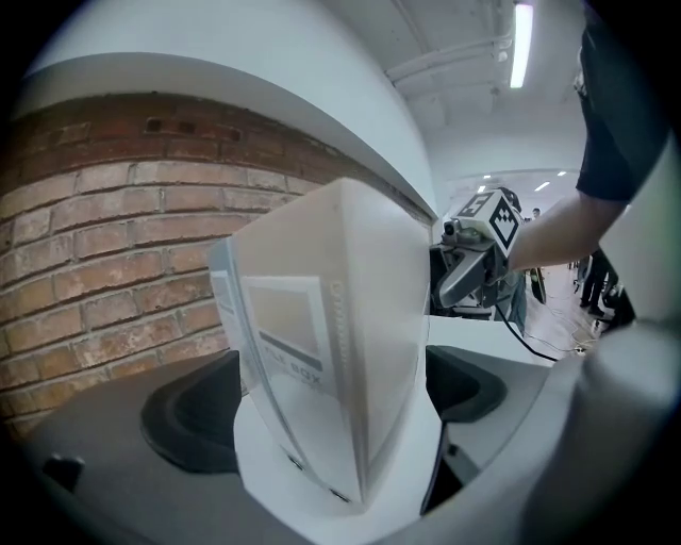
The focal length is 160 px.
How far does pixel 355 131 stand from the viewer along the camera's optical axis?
1.378 ft

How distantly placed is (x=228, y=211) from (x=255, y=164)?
14.6 centimetres

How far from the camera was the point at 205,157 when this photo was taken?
239 millimetres

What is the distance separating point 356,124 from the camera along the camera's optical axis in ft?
1.41

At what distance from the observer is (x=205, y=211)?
0.26 m

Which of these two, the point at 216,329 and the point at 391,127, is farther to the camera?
the point at 391,127

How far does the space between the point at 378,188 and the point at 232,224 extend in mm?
813

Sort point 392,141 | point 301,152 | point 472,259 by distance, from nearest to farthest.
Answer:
point 472,259, point 301,152, point 392,141

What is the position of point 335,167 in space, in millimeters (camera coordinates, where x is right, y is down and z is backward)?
(-2, -410, -560)

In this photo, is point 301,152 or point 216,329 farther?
point 301,152

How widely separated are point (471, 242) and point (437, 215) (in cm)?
272.8

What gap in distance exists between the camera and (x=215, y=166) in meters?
0.26

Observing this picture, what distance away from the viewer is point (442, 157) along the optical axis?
2094 mm

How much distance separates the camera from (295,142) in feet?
1.35

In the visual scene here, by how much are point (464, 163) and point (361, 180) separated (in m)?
2.69

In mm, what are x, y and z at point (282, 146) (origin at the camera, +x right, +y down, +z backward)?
(-155, -366, -381)

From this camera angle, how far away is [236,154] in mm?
290
